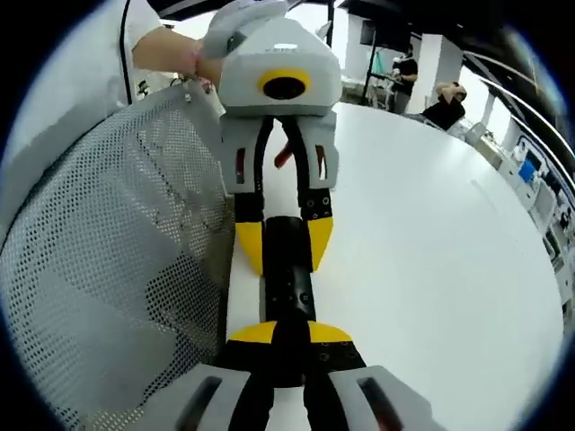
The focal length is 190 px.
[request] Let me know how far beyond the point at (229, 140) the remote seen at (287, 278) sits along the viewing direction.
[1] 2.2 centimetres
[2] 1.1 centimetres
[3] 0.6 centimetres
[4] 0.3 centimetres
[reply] 1
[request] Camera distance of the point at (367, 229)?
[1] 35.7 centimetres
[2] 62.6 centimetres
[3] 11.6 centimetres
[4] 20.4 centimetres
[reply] 4
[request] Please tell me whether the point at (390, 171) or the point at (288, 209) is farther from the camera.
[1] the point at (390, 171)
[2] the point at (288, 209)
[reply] 1
